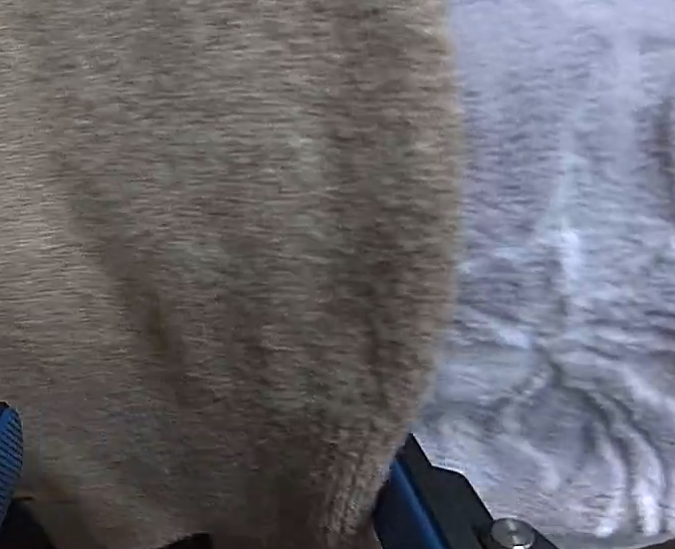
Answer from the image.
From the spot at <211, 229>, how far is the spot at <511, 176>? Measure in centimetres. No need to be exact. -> 4 centimetres.
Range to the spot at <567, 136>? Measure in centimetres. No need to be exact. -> 7 centimetres.
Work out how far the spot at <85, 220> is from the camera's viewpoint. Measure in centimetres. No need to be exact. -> 11 centimetres.
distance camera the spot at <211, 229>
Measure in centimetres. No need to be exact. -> 9 centimetres.
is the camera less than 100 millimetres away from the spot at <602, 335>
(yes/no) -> Yes.
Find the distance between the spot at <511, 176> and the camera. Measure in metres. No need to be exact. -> 0.08 metres.
